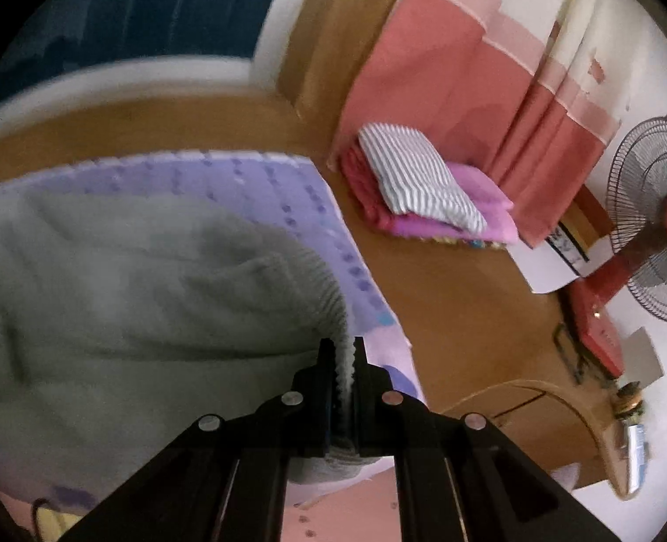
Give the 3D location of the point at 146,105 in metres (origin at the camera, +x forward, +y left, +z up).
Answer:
(0.268, 0.271, 0.244)

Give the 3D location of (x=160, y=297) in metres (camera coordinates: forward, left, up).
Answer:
(0.120, 0.090, -0.013)

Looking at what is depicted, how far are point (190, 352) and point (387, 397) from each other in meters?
0.095

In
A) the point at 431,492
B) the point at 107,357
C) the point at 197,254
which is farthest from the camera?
the point at 197,254

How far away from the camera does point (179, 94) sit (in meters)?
0.292

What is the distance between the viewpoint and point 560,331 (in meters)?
0.323

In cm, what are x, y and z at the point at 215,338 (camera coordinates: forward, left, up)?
(11.8, 5.6, -3.2)

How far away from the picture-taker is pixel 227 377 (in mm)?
111

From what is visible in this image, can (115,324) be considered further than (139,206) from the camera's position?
No

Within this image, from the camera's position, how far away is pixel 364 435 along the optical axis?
2.42 inches

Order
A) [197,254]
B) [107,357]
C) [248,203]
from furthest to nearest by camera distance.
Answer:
[248,203]
[197,254]
[107,357]

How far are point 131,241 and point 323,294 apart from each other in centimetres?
13.0

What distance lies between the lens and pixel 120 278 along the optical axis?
0.120m

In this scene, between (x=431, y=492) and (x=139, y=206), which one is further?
(x=139, y=206)

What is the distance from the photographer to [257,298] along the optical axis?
125mm

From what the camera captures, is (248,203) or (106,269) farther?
(248,203)

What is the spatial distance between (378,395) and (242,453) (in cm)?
4.3

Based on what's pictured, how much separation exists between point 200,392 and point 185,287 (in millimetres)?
54

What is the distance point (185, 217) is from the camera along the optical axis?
156 millimetres

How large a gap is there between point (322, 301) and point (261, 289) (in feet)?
0.100

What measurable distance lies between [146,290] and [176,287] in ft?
0.066

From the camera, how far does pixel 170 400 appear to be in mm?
99

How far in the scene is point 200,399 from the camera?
0.102 meters
